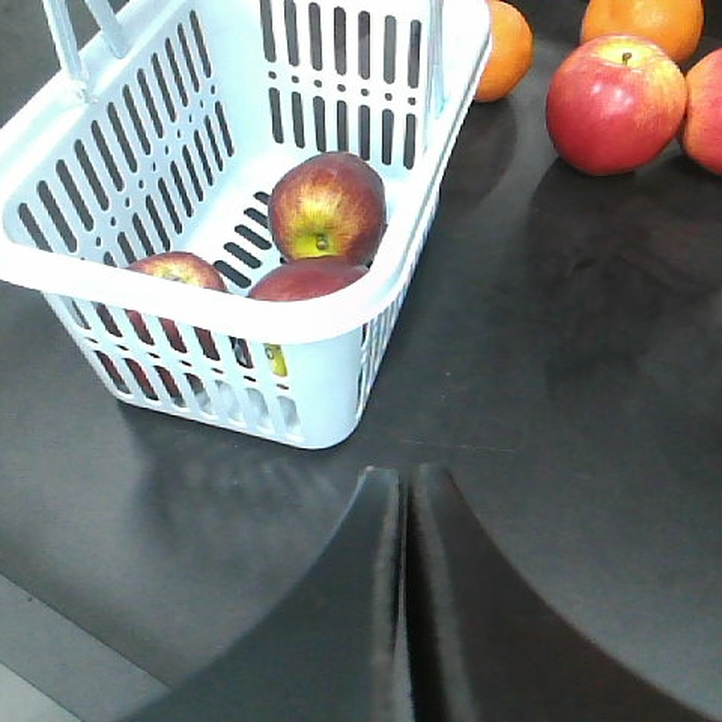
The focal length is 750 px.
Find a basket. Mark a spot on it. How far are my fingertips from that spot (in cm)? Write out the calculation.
Where the fingertips would meet: at (401, 532), depth ≈ 12.0 cm
Basket: at (11, 257), depth ≈ 30.0 cm
Forward = object depth - fingertip depth = 30.0 - 12.0 = 18.0 cm
Right of the fingertips ≈ -15.4 cm
Down from the fingertips ≈ -6.5 cm
Distance = sqrt(forward^2 + right^2 + down^2) = sqrt(18.0^2 + (-15.4)^2 + (-6.5)^2) = 24.6 cm
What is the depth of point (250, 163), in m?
0.54
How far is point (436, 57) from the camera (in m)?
0.33
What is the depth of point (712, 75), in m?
0.48
